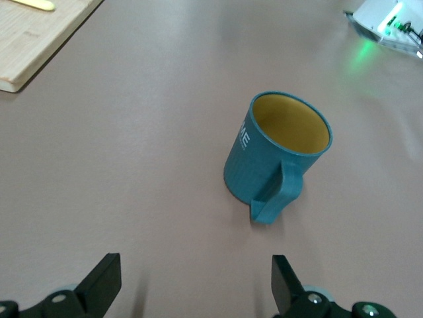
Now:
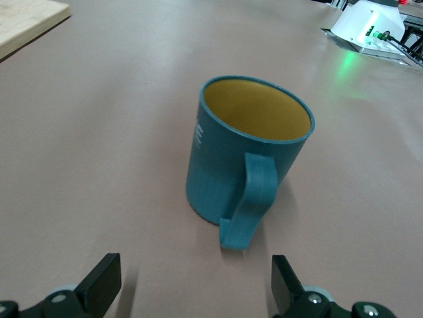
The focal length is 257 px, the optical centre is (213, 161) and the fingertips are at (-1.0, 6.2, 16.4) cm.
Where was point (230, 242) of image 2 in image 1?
[261, 219]
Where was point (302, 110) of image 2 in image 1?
[323, 125]
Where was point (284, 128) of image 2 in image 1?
[310, 141]
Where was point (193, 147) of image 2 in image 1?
[238, 146]
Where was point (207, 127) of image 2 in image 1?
[254, 137]
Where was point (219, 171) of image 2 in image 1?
[258, 168]
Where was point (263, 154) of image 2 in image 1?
[294, 162]
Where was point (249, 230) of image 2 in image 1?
[276, 212]
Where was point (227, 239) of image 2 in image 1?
[259, 216]
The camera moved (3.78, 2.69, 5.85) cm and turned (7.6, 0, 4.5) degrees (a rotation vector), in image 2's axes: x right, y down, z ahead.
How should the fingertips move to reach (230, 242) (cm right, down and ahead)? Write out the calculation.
Match in image 1: (261, 219)
Lens distortion: small
Without the rotation = (261, 219) rotated by (-7.6, 0, -4.5) degrees = (269, 252)
Disparity in x = 269 - 230 = 39 px
Pixels from centre = 269 - 213 = 56 px
Depth = (focal length · move right - pixels from centre · move ahead) / disparity = (257 · 3.78 - 56 · 5.85) / 39 = (971.46 - 327.6) / 39 = 643.86 / 39 = 16.5 cm
Right of the camera = (x - centre x) · depth / focal length = (230 - 213) · 16.5 / 257 = 1.1 cm
Down from the camera = (y - centre y) · depth / focal length = (242 - 161) · 16.5 / 257 = 5.2 cm
From the fingertips = (right, down, depth) - fingertips = (1.1, 5.2, 16.5) - (-1.0, 6.2, 16.4) = (2.1, -1.0, 0.1) cm
Between the fingers? maybe
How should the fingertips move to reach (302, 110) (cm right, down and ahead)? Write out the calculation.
Match in image 1: (323, 125)
Lens distortion: small
Without the rotation = (323, 125) rotated by (-7.6, 0, -4.5) degrees = (320, 151)
Disparity in y = 151 - 110 = 41 px
Pixels from centre = 151 - 161 = -10 px
Depth = (focal length · move down - pixels from centre · move ahead) / disparity = (257 · 2.69 - (-10) · 5.85) / 41 = (691.33 - (-58.5)) / 41 = 749.83 / 41 = 18.3 cm
Right of the camera = (x - centre x) · depth / focal length = (302 - 213) · 18.3 / 257 = 6.3 cm
Down from the camera = (y - centre y) · depth / focal length = (110 - 161) · 18.3 / 257 = -3.6 cm
From the fingertips = (right, down, depth) - fingertips = (6.3, -3.6, 18.3) - (-1.0, 6.2, 16.4) = (7.3, -9.8, 1.9) cm
Between the fingers? no
